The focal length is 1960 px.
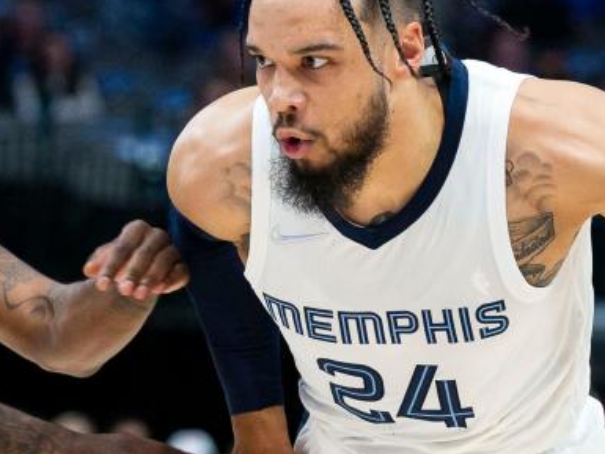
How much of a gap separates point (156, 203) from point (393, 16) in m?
9.04

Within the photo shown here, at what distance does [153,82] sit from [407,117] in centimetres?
1097

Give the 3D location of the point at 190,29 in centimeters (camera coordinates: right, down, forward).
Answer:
(-91, -161, 1609)

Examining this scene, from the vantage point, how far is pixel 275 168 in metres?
4.03

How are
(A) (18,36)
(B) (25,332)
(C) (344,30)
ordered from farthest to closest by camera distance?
(A) (18,36) → (B) (25,332) → (C) (344,30)

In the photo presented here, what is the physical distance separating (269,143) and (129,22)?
1214 cm

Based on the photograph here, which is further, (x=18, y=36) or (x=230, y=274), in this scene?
(x=18, y=36)

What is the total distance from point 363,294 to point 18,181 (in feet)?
30.2

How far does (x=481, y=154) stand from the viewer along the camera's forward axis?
3.94m

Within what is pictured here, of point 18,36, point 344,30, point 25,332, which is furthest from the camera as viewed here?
point 18,36

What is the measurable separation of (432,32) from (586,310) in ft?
2.22

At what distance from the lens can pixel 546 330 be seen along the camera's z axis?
4080mm

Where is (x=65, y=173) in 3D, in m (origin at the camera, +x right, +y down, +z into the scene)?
(-1.59, -0.36, 13.15)

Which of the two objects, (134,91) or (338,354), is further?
(134,91)

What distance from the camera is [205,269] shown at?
4.36 meters

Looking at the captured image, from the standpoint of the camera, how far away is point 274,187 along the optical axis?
4.03 m

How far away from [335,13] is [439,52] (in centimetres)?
31

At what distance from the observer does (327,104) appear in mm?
3853

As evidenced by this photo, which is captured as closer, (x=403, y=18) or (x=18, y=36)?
(x=403, y=18)

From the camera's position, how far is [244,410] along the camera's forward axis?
4406 mm

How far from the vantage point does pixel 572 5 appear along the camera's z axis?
1611cm

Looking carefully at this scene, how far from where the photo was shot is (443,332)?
3949 mm

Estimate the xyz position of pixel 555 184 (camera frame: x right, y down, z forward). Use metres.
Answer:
(0.50, -0.08, 3.92)
